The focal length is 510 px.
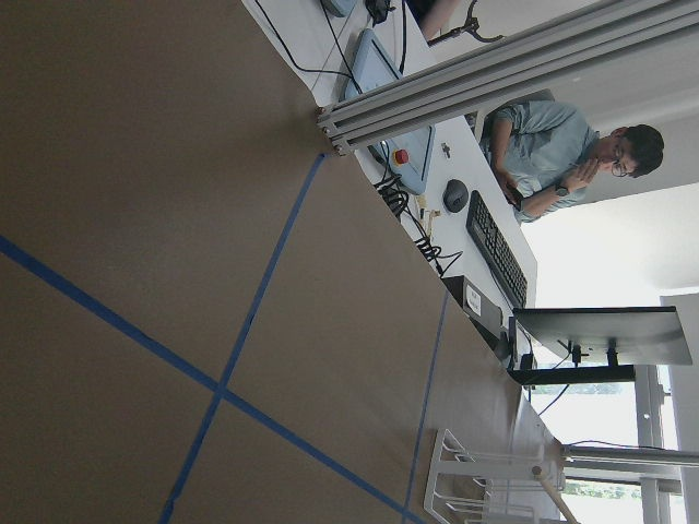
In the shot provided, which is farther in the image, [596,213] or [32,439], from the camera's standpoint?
[596,213]

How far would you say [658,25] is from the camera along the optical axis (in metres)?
0.461

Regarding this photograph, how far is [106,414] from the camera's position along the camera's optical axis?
40.2 cm

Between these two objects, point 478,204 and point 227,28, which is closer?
point 227,28

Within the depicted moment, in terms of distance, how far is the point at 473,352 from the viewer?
1.014 m

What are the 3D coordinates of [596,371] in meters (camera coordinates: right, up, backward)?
(0.599, -0.259, -1.231)

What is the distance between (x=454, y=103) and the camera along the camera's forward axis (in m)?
0.600

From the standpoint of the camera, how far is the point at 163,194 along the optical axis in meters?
0.474

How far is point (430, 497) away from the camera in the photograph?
30.76 inches

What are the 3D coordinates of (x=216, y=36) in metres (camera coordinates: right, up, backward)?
(-0.147, 0.251, -0.558)

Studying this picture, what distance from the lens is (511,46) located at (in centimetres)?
52.7

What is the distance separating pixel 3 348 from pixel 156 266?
13.8 cm

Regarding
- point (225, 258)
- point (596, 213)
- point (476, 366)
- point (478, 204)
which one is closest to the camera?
point (225, 258)

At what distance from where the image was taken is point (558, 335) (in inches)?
47.89

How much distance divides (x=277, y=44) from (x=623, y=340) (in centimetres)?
98.3

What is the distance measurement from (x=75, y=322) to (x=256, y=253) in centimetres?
20.9

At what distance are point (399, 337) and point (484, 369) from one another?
345 millimetres

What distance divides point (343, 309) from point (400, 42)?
2.518 feet

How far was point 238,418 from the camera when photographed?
0.510m

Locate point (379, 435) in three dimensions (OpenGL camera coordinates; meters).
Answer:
(0.041, -0.237, -0.707)

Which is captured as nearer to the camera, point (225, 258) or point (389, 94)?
point (225, 258)

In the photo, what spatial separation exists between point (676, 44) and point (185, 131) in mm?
474

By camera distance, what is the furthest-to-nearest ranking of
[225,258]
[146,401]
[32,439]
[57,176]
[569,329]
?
[569,329]
[225,258]
[146,401]
[57,176]
[32,439]
